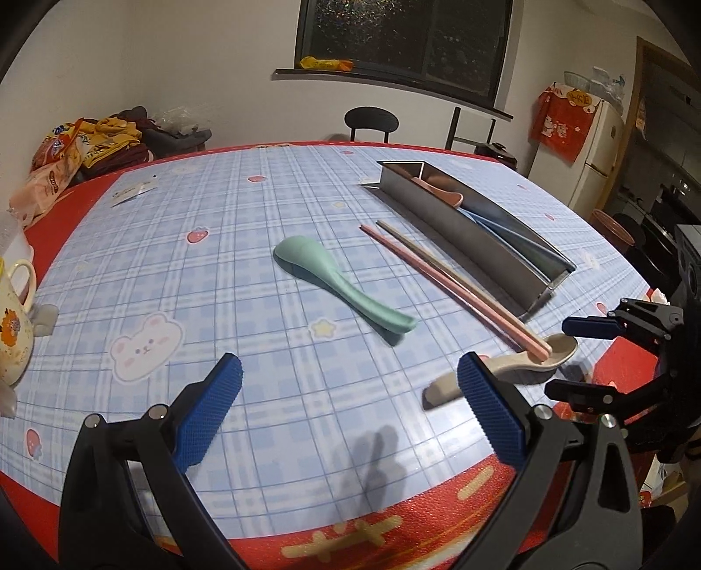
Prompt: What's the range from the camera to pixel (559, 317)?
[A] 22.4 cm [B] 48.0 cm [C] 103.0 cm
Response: A

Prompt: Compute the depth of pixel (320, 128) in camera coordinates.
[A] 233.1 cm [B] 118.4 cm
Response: B

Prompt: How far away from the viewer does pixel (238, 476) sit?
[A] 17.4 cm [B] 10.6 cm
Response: B

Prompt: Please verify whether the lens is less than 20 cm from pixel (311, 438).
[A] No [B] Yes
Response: B

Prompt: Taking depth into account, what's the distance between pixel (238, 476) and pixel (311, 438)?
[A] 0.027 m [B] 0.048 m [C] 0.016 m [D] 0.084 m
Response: B

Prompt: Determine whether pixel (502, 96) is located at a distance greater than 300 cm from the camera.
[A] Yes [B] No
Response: B

